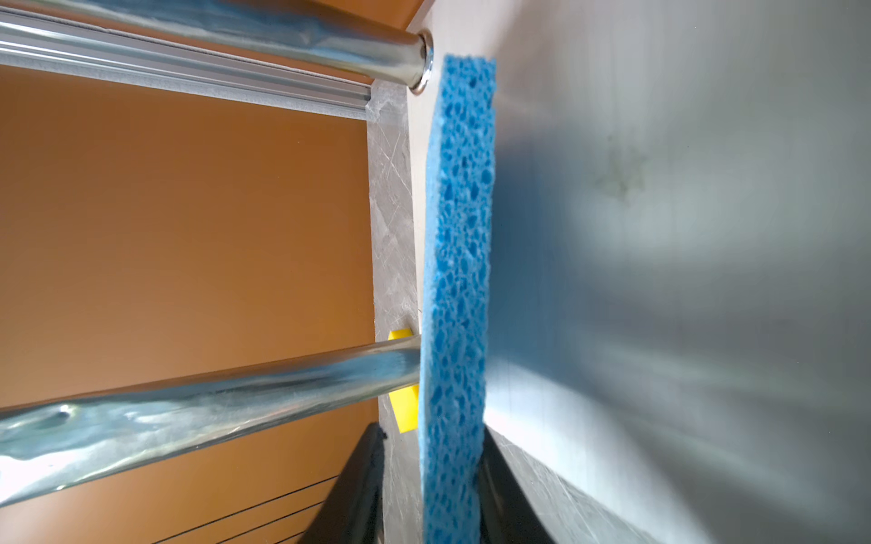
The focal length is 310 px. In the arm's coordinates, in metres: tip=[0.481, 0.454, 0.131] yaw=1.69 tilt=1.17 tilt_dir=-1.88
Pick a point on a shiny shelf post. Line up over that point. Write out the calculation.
Shiny shelf post: pixel (212, 391)
Spot straight below the gripper: (526, 405)
Gap right in the image ~ -0.064 m
Gap up in the image ~ 0.000 m
Image right, in the arm's axes = (cos(yaw), sin(yaw)) = (cos(1.69), sin(1.69)) = (-0.119, 0.993)
Image up, in the arm's axes = (-sin(yaw), cos(yaw)) = (-0.993, -0.119)
Move = gap right * image right + gap up * image up = -0.064 * (-0.119, 0.993) + 0.000 * (-0.993, -0.119) = (0.008, -0.064) m
Goal = tip + move = (0.481, 0.454) + (0.008, -0.064) = (0.489, 0.390) m
Length of the move = sqrt(0.008**2 + (-0.064)**2) = 0.064 m
Lined up before the move (within 0.02 m)? 0.064 >= 0.02, so no
